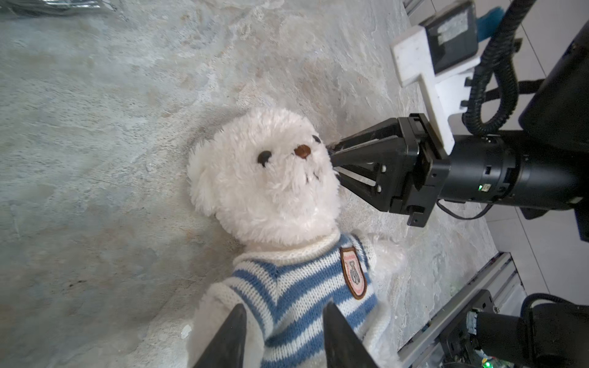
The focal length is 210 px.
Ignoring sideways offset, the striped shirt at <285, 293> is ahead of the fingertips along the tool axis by 3.1 centimeters.
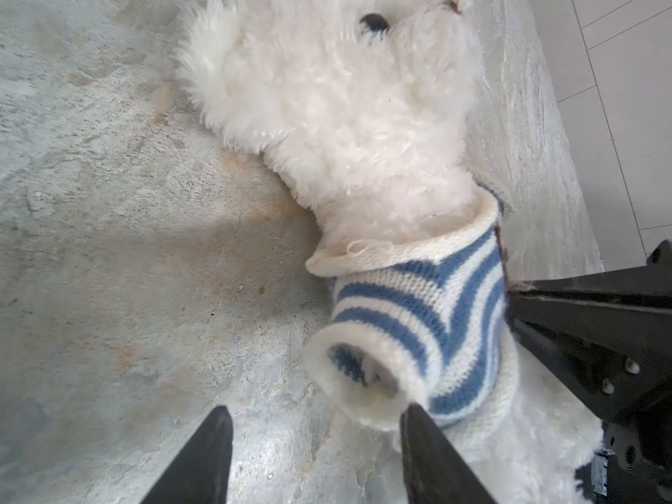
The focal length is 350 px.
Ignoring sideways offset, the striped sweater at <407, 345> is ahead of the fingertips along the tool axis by 2.8 centimeters.
